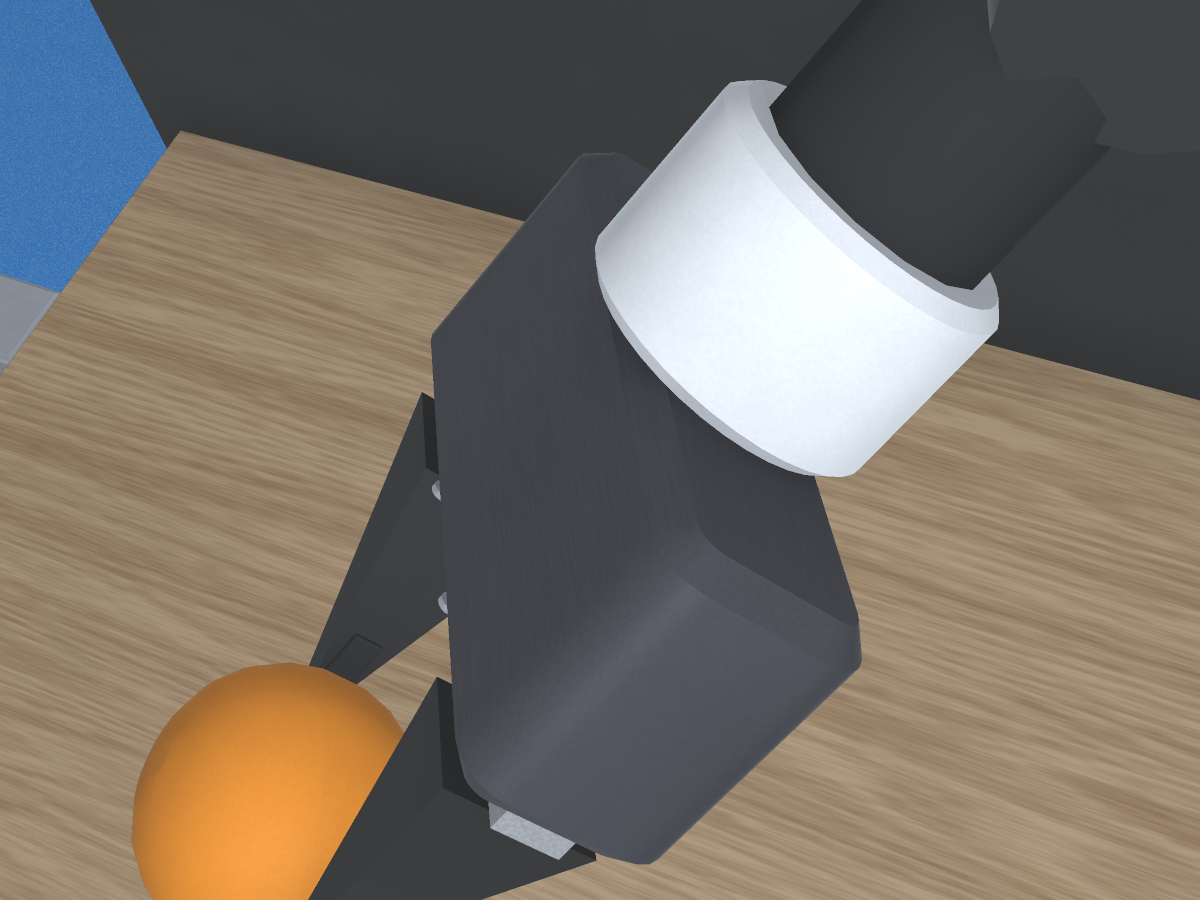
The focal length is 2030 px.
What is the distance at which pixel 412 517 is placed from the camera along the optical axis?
41.3cm

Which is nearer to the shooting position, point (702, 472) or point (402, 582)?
point (702, 472)

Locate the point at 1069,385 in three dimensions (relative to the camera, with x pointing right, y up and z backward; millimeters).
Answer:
(136, 19, -590)

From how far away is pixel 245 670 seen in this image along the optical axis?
0.411m

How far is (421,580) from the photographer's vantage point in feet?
1.386

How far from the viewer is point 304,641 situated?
0.588 metres

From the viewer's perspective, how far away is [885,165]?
1.046 feet

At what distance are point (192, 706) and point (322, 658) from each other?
36mm

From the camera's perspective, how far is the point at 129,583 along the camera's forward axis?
61.0 centimetres

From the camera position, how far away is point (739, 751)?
32.0 cm

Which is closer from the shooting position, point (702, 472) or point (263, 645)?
point (702, 472)

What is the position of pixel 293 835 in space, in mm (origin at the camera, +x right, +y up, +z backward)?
(-58, -73, -385)

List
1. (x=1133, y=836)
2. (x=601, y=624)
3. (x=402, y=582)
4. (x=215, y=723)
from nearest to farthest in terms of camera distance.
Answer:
(x=601, y=624) < (x=215, y=723) < (x=402, y=582) < (x=1133, y=836)

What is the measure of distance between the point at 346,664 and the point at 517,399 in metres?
0.091

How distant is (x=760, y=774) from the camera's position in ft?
1.766

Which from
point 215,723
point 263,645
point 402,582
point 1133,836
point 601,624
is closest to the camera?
point 601,624

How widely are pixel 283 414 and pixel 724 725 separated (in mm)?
346

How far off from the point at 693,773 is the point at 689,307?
75 millimetres

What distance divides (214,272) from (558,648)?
394mm

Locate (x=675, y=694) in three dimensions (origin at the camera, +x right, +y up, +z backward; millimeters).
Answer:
(12, -38, -312)

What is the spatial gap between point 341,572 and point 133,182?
149.8cm

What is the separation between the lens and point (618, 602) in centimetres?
30.6

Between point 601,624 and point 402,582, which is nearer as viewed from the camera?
point 601,624
